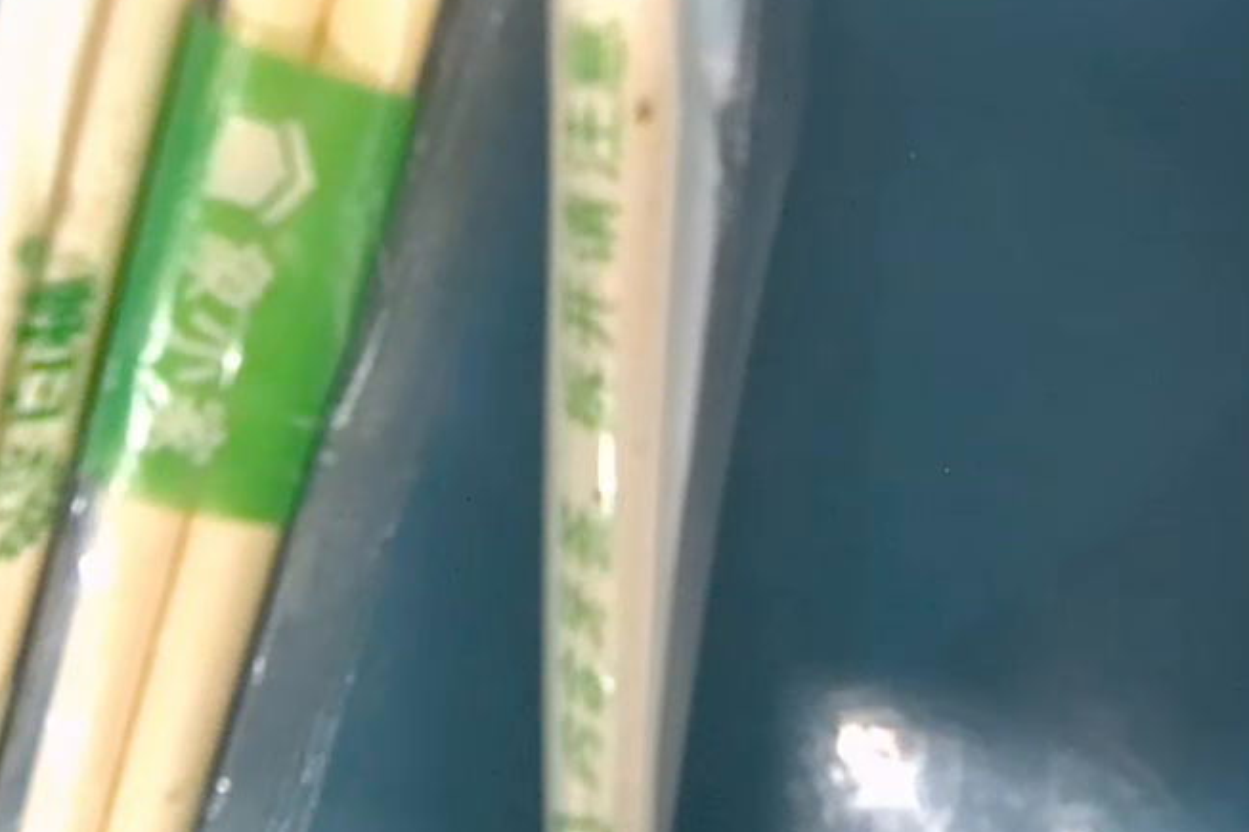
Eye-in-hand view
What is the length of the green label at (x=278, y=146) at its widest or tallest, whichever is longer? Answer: It comes to about 2.6 centimetres.
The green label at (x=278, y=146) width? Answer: Best guess: 1.3 centimetres.
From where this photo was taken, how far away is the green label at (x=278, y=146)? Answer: I'd say 7.0 centimetres.
